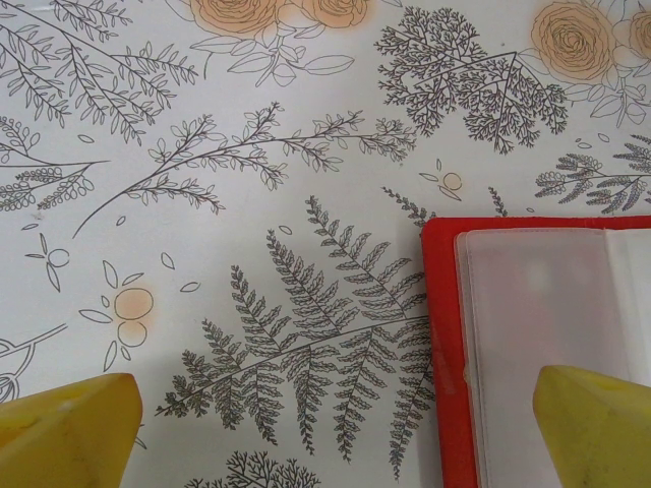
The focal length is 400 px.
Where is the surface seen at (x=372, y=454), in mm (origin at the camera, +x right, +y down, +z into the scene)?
(15, 72, 135)

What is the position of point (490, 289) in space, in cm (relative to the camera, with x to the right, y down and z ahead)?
(5.7, 1.6, 14.0)

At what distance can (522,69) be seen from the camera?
0.553 ft

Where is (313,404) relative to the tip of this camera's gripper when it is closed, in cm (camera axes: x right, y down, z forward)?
(-0.7, 2.1, 4.2)

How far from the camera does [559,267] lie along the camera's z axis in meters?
0.146

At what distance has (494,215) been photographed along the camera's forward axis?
15.5 centimetres

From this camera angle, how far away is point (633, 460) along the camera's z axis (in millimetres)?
65

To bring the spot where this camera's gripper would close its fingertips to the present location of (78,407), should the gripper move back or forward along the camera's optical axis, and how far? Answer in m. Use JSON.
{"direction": "back", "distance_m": 0.019}

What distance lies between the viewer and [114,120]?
0.146m

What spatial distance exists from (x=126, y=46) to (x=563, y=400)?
0.596ft

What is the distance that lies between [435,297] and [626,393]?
68 mm

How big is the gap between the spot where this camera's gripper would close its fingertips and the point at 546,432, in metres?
0.049

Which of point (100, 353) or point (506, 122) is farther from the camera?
point (506, 122)

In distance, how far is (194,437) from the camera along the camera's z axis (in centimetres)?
13.0

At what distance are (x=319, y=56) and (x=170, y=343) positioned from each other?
0.123 metres

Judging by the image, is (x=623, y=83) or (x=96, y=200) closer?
(x=96, y=200)

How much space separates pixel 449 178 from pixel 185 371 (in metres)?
0.120

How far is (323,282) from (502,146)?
0.302ft

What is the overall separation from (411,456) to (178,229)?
0.375 ft

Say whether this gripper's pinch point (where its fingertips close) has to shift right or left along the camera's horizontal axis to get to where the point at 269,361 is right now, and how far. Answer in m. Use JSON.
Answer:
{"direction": "left", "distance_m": 0.023}

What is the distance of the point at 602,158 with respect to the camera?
0.165 metres

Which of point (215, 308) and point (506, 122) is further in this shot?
point (506, 122)

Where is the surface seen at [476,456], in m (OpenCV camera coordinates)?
(0.050, 0.072, 0.133)

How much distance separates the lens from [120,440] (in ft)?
0.287

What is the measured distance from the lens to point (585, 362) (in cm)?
14.1
